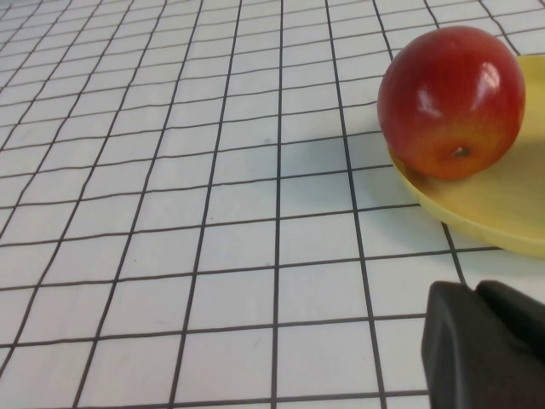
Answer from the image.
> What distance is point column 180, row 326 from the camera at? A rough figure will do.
276 mm, roughly.
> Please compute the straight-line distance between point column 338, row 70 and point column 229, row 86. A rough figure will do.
It comes to 97 mm.
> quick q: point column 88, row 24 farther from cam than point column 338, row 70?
yes
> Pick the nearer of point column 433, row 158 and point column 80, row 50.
Closer: point column 433, row 158
